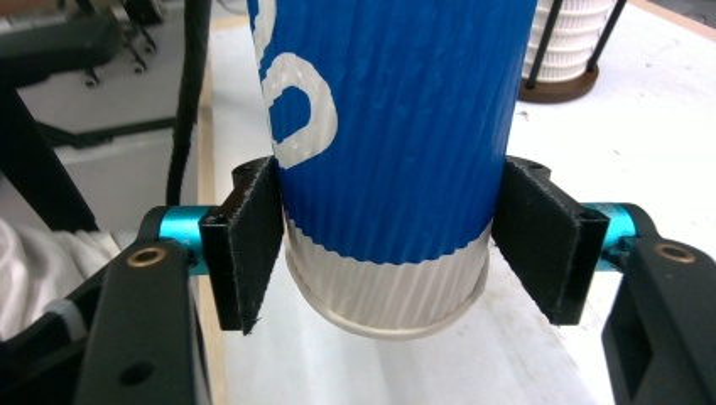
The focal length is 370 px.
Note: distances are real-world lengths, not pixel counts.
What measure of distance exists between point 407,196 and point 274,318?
14.9 centimetres

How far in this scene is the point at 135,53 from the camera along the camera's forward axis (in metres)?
1.711

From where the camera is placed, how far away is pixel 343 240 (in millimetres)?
89

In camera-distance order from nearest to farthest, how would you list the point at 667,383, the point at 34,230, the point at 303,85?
the point at 667,383
the point at 303,85
the point at 34,230

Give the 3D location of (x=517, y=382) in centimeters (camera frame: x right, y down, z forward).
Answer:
(7.5, 8.5, 17.2)

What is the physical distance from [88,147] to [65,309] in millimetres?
1562

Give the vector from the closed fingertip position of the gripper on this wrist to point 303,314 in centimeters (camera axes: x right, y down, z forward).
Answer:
(-3.9, 5.6, 9.0)

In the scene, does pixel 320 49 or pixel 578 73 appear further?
pixel 578 73

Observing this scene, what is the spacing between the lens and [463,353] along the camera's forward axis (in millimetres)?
182

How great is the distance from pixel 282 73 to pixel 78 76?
2113 mm

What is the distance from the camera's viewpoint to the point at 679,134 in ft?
0.928

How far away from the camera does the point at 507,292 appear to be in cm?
20.2

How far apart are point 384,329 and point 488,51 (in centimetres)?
7.3

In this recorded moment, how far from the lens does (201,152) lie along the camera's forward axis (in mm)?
304

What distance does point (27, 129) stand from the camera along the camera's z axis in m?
0.361

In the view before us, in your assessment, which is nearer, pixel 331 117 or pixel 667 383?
pixel 667 383

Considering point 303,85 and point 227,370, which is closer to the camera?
point 303,85

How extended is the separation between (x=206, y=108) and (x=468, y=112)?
0.328 metres

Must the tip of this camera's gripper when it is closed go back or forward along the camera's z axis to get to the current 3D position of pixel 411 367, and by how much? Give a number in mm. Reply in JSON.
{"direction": "forward", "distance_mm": 67}

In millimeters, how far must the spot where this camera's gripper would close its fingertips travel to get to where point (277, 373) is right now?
115

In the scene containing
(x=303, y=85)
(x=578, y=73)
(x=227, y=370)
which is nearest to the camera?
(x=303, y=85)

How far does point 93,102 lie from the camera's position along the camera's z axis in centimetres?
151.4

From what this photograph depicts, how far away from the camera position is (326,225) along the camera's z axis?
0.089 meters

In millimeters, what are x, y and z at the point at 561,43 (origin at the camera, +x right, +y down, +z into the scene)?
(165, -129, 296)

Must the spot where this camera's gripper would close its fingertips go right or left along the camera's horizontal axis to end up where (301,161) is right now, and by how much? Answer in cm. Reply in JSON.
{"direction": "left", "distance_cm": 2.2}

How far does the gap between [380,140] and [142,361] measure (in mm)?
54

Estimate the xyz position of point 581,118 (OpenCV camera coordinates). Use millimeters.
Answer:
(186, -69, 303)
